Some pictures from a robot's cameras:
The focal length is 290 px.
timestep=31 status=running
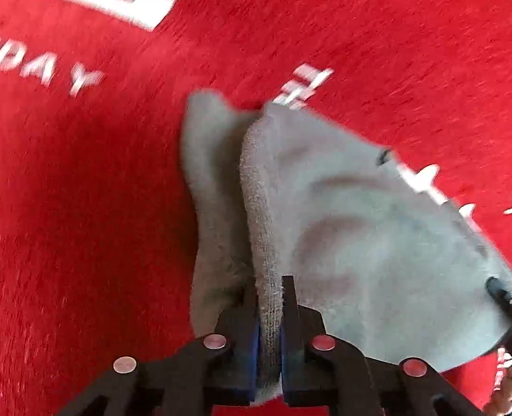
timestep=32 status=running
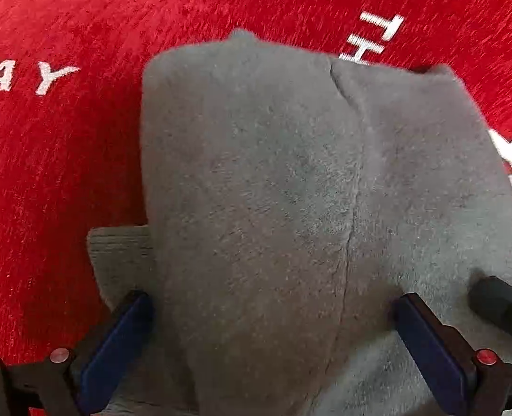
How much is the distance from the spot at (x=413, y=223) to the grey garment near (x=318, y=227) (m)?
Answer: 0.048
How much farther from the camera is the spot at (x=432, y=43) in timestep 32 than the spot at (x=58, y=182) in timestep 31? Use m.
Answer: 0.034
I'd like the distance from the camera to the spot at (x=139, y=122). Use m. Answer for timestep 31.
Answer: 0.213
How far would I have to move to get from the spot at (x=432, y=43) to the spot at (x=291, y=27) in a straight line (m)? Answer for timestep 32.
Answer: 0.128
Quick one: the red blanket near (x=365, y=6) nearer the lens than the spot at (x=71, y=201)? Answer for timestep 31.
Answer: no
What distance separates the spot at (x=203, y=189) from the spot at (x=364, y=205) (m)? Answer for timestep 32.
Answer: 0.066
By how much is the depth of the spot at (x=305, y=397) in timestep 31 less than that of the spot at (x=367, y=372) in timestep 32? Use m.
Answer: 0.031
